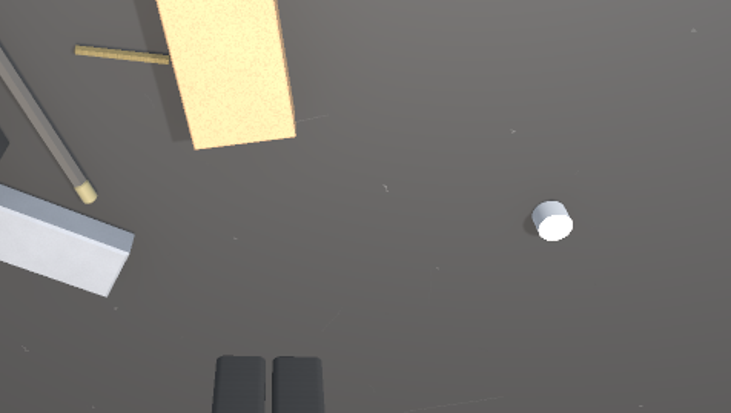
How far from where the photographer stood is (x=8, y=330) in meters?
0.390

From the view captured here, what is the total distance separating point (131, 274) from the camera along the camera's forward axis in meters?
0.372

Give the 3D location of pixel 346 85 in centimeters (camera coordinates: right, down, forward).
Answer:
(-0.9, -5.4, 31.7)

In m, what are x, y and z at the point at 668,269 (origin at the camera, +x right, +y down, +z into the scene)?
(0.158, 0.032, 0.405)

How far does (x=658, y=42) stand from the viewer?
321 mm

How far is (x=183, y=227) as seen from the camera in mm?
357

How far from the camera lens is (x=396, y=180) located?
352mm

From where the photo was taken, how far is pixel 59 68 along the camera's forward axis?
0.975 feet

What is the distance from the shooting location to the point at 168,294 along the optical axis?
383 millimetres

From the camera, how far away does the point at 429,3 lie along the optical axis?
0.298 m
